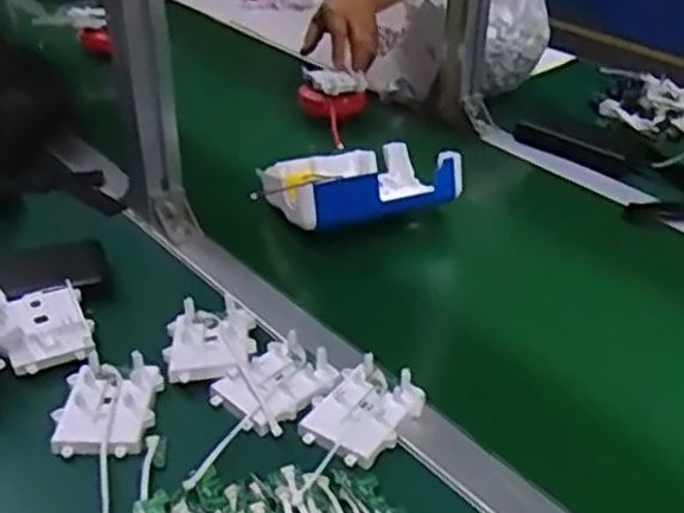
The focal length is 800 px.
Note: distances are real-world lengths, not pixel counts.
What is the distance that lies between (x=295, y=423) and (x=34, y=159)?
48.5 cm

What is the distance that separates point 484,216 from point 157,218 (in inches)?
21.24

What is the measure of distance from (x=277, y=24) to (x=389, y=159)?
1.922ft

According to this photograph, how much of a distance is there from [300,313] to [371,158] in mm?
187

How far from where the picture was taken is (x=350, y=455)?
550mm

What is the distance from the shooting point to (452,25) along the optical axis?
3.124ft

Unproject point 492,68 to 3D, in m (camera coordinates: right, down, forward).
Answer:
(0.191, -0.239, 1.012)

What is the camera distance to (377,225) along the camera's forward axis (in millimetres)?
853

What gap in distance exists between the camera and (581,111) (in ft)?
3.60

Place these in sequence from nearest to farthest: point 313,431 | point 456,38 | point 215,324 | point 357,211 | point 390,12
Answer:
point 313,431 < point 215,324 < point 357,211 < point 456,38 < point 390,12

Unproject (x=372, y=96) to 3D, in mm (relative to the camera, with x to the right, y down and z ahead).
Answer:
(40, -204, 1026)

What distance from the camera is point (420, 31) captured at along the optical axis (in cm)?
103.9

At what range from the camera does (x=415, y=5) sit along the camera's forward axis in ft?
3.37

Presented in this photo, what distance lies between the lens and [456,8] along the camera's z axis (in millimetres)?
936

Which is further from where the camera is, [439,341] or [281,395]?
[439,341]

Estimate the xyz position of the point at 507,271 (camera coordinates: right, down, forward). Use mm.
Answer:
(255, 24, 1223)

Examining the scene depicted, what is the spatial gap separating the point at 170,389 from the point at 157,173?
0.27 meters

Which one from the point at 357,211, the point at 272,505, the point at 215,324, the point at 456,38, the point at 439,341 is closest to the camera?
the point at 272,505

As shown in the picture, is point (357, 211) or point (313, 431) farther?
point (357, 211)

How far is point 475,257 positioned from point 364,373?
654mm

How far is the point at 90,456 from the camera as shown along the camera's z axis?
557 mm

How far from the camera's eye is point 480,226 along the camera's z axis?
3.923ft

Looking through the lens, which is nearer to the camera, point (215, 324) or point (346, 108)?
point (215, 324)
